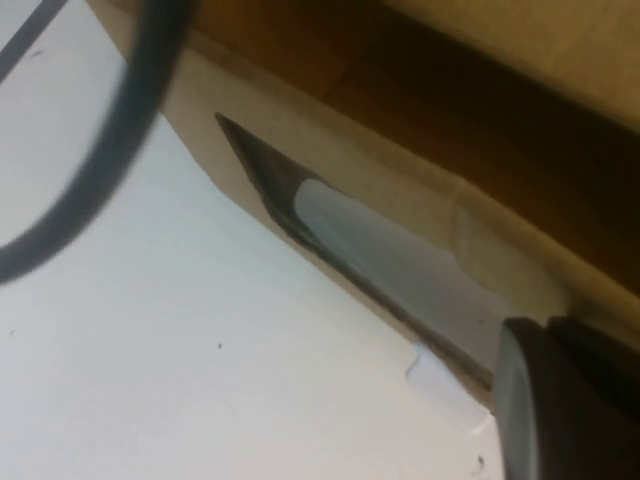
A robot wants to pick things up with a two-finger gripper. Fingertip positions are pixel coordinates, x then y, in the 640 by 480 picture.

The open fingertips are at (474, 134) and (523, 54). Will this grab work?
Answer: Yes

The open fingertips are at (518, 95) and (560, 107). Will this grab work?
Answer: No

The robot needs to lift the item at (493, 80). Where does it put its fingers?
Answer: [[484, 119], [512, 68]]

